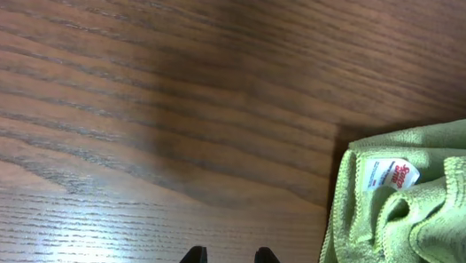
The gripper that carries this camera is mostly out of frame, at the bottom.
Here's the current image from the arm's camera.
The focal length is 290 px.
Q1. I want to know how far the cloth near [427, 235] is from the camera.
A1. 17.4 cm

Q2. The small white tag near [390, 173]: how far in front of the fingers, along the direction the hand points?
A2. 7.6 cm

Q3. How far sideways must you move the gripper to be aligned with the small white tag near [390, 173]?
A3. 9.5 cm to the right

Q4. Lateral shift needed to align the end effector with the cloth near [427, 235]?
A4. 12.2 cm to the right

